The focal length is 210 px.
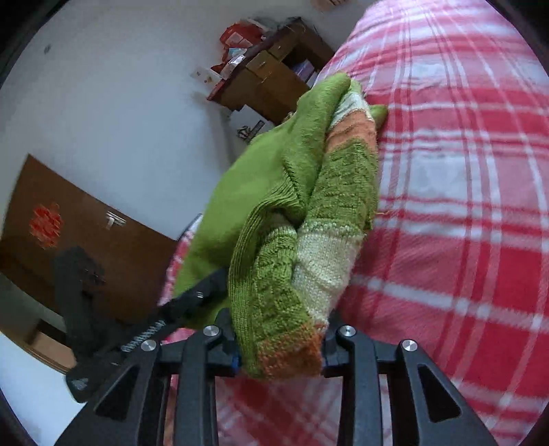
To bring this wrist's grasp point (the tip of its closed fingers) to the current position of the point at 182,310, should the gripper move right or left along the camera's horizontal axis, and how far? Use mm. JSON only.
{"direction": "left", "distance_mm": 60}

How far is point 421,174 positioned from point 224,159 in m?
1.736

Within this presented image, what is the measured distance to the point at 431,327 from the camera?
0.074 meters

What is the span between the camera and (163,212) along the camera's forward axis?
4.726 ft

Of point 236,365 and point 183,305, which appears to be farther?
point 183,305

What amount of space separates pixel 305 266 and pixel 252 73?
4.921ft

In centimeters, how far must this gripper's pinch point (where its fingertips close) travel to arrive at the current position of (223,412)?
16.3

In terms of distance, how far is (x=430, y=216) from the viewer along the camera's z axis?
0.098m

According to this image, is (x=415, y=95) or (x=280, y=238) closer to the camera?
(x=280, y=238)

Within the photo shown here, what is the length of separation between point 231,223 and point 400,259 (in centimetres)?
11.9

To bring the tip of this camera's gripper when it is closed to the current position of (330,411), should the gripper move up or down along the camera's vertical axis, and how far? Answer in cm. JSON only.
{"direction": "down", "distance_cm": 7.3}

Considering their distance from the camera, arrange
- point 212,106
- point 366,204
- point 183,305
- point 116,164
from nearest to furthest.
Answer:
point 366,204, point 183,305, point 116,164, point 212,106

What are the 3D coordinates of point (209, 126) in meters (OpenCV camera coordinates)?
(-0.551, -0.914, 1.531)

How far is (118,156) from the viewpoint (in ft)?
3.836

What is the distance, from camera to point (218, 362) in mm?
70

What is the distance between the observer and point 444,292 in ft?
0.251

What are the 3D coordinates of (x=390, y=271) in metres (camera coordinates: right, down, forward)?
(0.065, 0.020, 0.106)

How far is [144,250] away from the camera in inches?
51.27

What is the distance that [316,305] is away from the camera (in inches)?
3.15

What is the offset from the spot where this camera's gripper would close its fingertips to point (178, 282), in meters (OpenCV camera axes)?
(-0.087, 0.005, 0.042)

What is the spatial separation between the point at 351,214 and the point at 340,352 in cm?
5.9

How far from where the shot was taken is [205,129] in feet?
4.985

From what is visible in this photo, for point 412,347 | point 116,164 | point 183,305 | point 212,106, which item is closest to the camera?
point 412,347

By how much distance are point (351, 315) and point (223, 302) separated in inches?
3.30

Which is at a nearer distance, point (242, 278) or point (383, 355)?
point (383, 355)

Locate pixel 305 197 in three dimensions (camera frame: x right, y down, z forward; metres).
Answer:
(0.015, -0.019, 0.103)

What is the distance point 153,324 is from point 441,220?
0.559 feet
